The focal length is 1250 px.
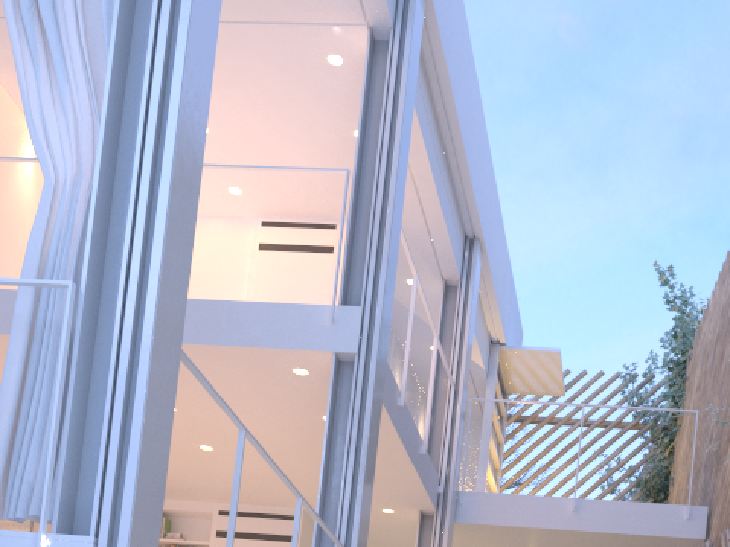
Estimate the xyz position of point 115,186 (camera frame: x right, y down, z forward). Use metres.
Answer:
(-0.50, -0.15, 2.89)

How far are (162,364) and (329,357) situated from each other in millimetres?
2014

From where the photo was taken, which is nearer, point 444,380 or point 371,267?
point 371,267

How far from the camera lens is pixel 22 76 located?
3.09 metres

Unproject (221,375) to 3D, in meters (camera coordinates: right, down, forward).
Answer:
(-0.54, 0.37, 4.98)

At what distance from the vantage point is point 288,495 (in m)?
6.32

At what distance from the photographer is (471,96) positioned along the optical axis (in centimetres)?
630

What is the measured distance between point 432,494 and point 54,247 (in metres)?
3.48

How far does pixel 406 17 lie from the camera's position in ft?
16.9

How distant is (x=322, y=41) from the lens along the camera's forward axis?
5260mm

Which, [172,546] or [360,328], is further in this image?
[172,546]

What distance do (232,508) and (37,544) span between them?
82cm

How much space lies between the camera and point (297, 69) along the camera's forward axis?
214 inches

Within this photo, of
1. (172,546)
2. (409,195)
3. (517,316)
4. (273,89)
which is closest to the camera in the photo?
(273,89)

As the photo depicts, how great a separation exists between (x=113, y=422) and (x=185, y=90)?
69 cm

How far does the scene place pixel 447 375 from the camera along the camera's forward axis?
6.62 meters

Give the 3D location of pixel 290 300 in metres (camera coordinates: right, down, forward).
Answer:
(-0.34, 0.13, 6.27)

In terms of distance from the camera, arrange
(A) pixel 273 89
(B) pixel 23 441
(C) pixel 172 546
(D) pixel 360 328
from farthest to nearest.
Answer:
(C) pixel 172 546, (A) pixel 273 89, (D) pixel 360 328, (B) pixel 23 441

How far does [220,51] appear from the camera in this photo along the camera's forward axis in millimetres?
5410

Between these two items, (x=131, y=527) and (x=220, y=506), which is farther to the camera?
(x=220, y=506)

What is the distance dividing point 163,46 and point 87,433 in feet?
2.53

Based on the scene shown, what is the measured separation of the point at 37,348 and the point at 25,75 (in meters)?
0.58

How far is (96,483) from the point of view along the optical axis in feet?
8.35
